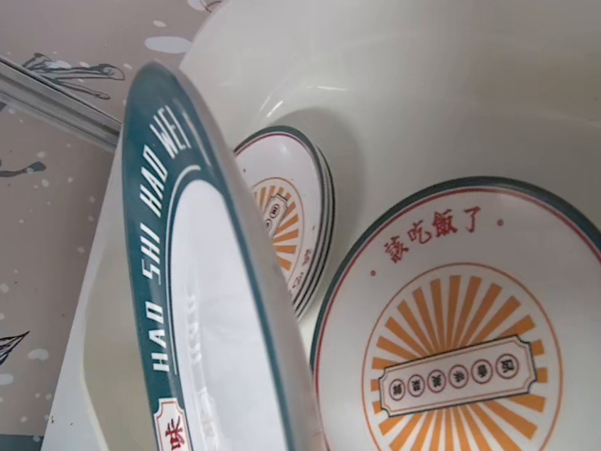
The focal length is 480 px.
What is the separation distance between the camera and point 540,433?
0.640 ft

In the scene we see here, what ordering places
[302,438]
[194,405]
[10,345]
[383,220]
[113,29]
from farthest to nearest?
[10,345] → [113,29] → [383,220] → [194,405] → [302,438]

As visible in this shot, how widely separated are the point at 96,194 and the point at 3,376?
29.0 cm

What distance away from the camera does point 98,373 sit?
0.397 m

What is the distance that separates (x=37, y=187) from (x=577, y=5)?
0.759 m

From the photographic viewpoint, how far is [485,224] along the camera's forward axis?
0.807ft

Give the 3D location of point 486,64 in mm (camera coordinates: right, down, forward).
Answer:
(101, -79, 263)

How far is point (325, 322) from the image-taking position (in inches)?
11.74

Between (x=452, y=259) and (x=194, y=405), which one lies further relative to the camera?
(x=452, y=259)

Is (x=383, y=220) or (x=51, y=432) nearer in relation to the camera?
(x=383, y=220)

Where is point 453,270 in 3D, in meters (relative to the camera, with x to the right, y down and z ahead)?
(0.084, 0.024, 0.255)

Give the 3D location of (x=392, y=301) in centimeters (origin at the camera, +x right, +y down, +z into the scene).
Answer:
(5.5, 4.3, 27.7)

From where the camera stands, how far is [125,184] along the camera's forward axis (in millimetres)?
196

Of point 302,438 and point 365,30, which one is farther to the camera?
point 365,30

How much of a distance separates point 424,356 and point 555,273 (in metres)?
0.078

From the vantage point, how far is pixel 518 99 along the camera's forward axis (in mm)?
263

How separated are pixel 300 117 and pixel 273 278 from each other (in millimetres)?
352

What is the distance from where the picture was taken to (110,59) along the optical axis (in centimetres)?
65.9

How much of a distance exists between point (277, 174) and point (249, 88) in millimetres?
93

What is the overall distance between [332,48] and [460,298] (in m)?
0.202

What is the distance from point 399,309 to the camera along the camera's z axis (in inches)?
10.70

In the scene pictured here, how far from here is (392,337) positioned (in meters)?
0.270

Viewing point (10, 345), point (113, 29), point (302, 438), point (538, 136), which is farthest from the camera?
point (10, 345)
